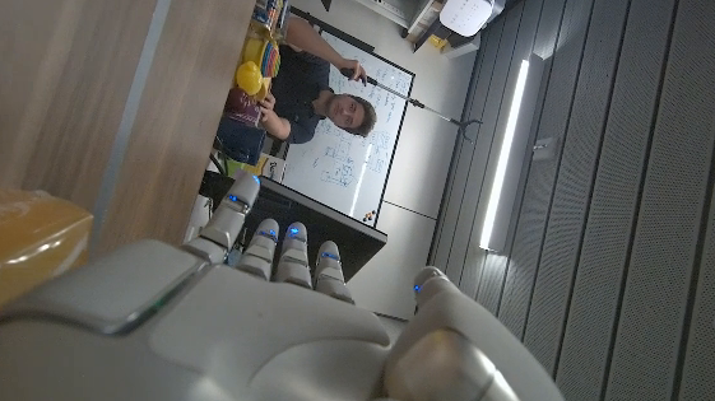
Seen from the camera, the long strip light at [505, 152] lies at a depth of 1755 mm.
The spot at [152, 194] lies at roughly 315 mm from the camera.
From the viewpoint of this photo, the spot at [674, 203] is 1068 mm away.
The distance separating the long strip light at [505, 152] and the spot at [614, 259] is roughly 777 mm.
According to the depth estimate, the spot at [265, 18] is 629 mm from the camera.
